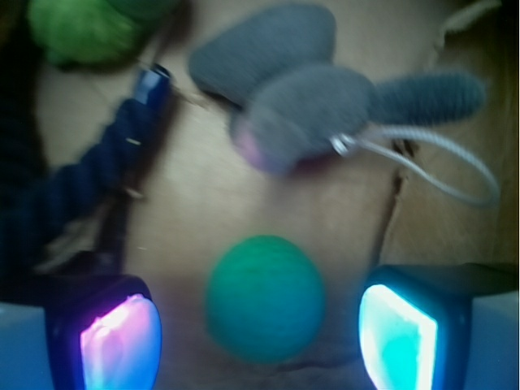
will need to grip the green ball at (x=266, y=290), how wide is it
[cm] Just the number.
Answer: 3.7
